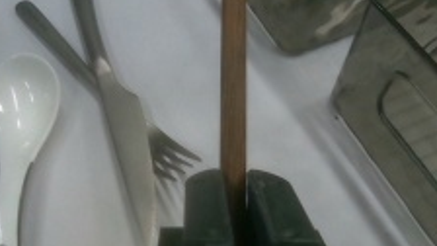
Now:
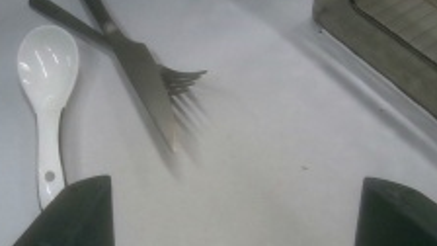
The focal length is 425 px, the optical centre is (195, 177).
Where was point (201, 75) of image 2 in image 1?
[196, 145]
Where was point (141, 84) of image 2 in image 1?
[125, 150]
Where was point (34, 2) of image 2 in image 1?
[21, 9]
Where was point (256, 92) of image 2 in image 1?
hidden
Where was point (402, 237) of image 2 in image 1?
on the gripper
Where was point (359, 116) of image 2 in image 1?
[362, 235]
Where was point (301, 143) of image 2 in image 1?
out of view
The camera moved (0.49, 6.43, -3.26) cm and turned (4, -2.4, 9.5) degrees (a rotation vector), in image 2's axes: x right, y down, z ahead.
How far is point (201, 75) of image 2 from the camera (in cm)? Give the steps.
Same point in image 1: (196, 145)
Lens distortion: small
With the camera's turn undone = (196, 145) rotated by (-4, 2.4, -9.5) degrees = (211, 173)
Shift in y = 173 - 75 = 98 px
Pixels from centre = 173 - 177 = -4 px
Depth = (focal length · move down - pixels from centre · move ahead) / shift = (425 · 6.43 - (-4) · (-3.26)) / 98 = (2732.75 - 13.04) / 98 = 2719.71 / 98 = 27.8 cm
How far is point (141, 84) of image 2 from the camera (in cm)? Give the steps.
Same point in image 1: (125, 150)
Lens distortion: small
With the camera's turn undone = (125, 150) rotated by (-4, 2.4, -9.5) degrees = (142, 190)
Shift in y = 190 - 84 = 106 px
Pixels from centre = 190 - 177 = 13 px
Depth = (focal length · move down - pixels from centre · move ahead) / shift = (425 · 6.43 - 13 · (-3.26)) / 106 = (2732.75 - (-42.38)) / 106 = 2775.13 / 106 = 26.2 cm
